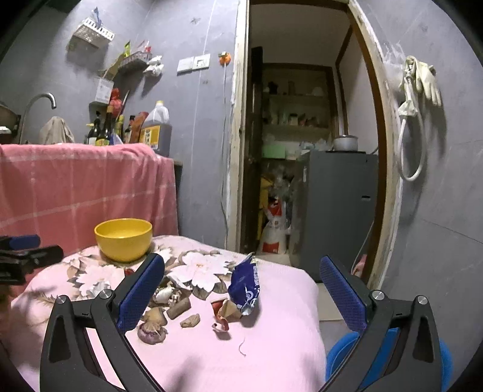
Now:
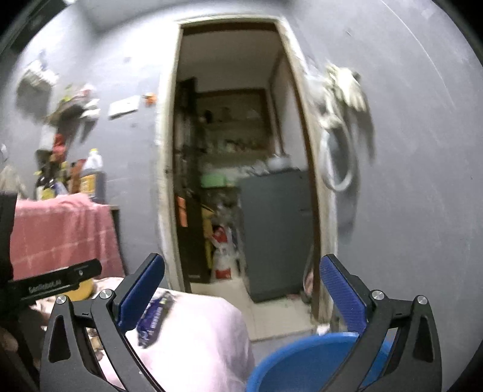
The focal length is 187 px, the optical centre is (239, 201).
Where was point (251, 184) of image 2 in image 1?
[320, 159]
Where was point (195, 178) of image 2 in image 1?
[257, 146]
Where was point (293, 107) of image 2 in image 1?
[364, 90]
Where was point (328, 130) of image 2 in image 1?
[405, 118]
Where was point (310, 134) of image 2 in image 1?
[385, 119]
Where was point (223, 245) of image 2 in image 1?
[277, 218]
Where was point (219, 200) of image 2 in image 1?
[278, 172]
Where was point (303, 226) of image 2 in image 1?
[363, 211]
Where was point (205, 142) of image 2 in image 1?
[269, 112]
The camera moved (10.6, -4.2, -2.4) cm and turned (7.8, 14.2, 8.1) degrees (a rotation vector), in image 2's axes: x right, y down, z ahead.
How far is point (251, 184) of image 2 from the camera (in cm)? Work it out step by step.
In image 1: (320, 159)
Lens distortion: too large to triangulate
Estimated depth ~ 111.7 cm
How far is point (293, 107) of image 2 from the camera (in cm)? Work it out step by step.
In image 1: (364, 90)
Lens distortion: too large to triangulate
Estimated depth ~ 136.4 cm
